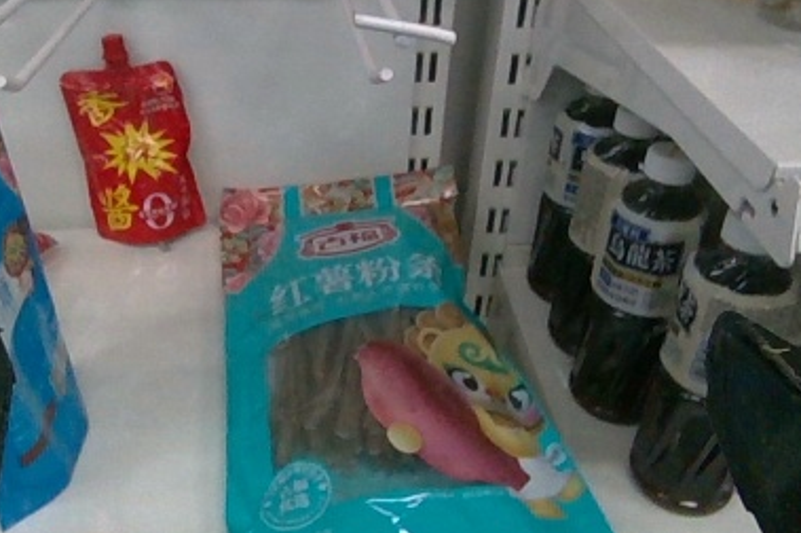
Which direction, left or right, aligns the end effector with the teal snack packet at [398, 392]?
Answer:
right
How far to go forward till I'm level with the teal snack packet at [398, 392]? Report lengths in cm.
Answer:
about 28.8 cm
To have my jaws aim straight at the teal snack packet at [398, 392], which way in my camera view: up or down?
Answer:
down
